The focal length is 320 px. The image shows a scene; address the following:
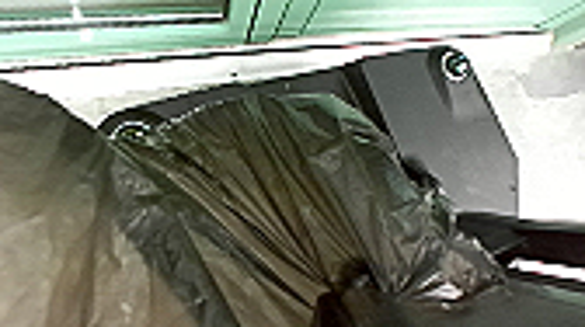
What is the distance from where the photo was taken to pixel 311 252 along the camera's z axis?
0.125m

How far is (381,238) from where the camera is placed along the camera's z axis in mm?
119

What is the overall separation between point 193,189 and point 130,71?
26.55 inches

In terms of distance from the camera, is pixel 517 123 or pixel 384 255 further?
pixel 517 123

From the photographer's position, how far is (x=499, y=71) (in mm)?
1028

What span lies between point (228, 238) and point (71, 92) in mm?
723

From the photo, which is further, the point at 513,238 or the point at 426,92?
the point at 426,92

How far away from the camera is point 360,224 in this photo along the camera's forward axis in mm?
121

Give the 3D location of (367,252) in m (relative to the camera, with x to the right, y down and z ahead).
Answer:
(0.028, 0.033, 0.119)

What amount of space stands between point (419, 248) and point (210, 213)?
0.088 meters

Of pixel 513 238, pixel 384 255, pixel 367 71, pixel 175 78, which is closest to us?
pixel 384 255

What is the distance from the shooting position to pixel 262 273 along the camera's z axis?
0.422ft

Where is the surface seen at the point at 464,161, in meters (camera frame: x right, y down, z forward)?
(0.308, -0.003, 0.566)

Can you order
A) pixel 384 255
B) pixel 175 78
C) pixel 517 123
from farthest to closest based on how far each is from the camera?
pixel 517 123
pixel 175 78
pixel 384 255

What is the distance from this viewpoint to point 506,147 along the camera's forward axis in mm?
597

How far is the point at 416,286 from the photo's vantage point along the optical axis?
116 mm

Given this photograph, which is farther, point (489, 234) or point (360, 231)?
point (489, 234)

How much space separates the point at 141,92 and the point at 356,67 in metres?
0.488

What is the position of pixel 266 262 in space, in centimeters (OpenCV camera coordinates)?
(-1.1, 4.0, 12.9)

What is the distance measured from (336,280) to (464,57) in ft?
2.027

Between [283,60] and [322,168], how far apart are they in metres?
0.728

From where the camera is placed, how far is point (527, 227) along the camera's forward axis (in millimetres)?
278

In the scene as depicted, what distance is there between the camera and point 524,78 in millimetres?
1053
